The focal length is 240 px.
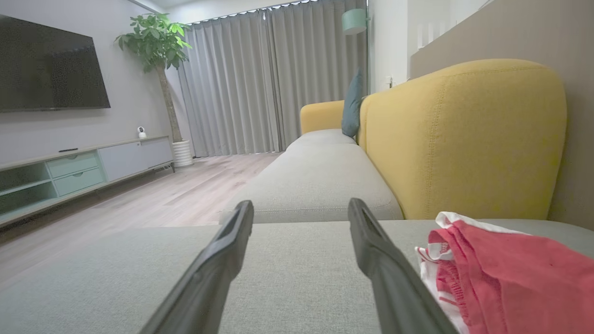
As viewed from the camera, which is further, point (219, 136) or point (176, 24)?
point (219, 136)

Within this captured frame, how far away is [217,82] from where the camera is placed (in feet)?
12.922

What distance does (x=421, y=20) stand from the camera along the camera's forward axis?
5.311ft

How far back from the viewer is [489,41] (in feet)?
2.611

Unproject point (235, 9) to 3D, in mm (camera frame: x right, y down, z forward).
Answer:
(-899, -2312, 3651)

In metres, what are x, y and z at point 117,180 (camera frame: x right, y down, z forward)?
(-1.781, 0.132, 2.317)

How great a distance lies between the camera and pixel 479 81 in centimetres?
49.9

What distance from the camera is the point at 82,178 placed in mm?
1991

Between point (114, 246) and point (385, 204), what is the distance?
0.676 meters

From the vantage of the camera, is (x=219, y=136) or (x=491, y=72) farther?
(x=219, y=136)

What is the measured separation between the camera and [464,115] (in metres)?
0.507

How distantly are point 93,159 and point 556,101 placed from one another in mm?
2881

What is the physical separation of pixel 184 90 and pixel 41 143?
2.359m

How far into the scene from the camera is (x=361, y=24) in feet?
9.703

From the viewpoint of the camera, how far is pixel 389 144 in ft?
2.888

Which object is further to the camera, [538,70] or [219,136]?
[219,136]

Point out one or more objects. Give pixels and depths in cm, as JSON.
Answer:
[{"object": "television", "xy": [43, 63], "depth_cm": 202.0}, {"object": "grey-seated sofa", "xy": [321, 178], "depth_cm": 83.5}, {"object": "pale wood floor", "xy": [182, 198], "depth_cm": 200.0}]

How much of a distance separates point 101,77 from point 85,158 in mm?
1055
